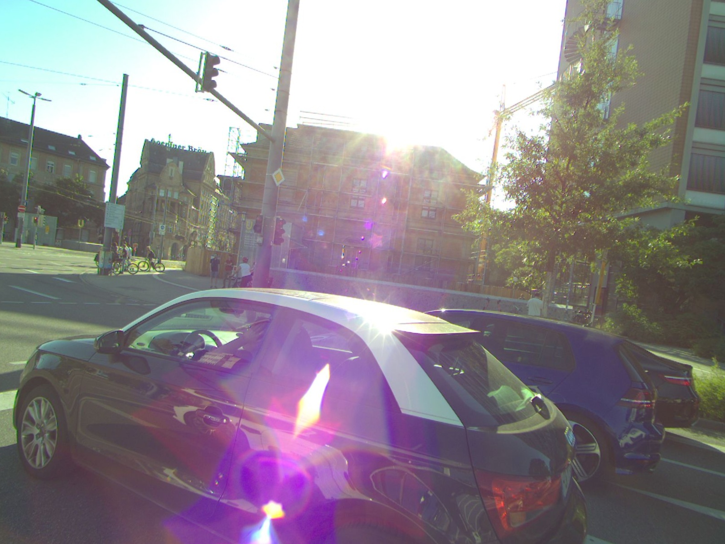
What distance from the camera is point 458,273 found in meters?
38.5

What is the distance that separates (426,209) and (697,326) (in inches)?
987

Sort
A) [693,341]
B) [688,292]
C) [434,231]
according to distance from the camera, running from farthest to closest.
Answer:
[434,231] → [688,292] → [693,341]

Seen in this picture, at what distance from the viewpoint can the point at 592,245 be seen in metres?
8.78

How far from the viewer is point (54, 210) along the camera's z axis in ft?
233

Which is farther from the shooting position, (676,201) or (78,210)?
(78,210)

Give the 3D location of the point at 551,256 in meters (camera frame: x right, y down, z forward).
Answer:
(4.08, -0.31, 9.84)

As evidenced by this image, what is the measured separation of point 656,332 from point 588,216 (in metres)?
16.4

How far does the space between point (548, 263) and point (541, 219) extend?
58.2 inches

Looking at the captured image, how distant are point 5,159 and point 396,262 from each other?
242ft

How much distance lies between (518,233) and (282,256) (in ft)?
69.2

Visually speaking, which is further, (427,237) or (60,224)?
(60,224)

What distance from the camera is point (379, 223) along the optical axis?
120ft

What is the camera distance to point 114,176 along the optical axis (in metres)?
23.6

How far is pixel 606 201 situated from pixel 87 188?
8392 centimetres

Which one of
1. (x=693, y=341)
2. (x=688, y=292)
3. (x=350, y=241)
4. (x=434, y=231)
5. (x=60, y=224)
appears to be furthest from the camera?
(x=60, y=224)

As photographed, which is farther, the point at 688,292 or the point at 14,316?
the point at 688,292

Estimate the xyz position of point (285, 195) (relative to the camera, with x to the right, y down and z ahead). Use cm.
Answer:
(-658, -625, 3812)

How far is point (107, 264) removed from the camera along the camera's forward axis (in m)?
23.5

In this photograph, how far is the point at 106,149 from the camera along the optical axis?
23.5 m

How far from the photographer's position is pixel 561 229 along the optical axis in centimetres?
980

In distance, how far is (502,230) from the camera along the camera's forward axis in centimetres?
994

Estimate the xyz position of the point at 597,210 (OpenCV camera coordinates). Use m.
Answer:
(4.55, -1.14, 8.85)
